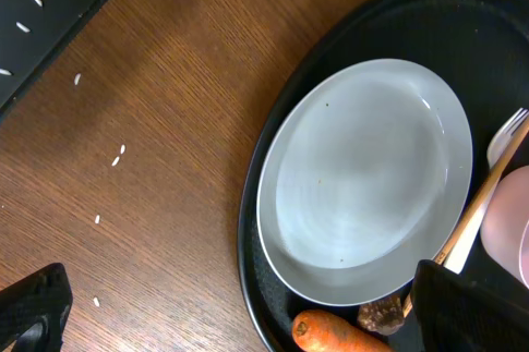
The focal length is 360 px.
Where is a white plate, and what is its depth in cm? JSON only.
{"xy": [365, 178], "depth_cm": 27.7}
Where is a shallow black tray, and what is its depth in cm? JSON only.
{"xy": [467, 24], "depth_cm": 27.7}
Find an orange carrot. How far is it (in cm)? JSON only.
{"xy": [324, 334], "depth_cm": 26.5}
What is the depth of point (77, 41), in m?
0.196
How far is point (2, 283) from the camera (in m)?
0.212
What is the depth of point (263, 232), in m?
0.239
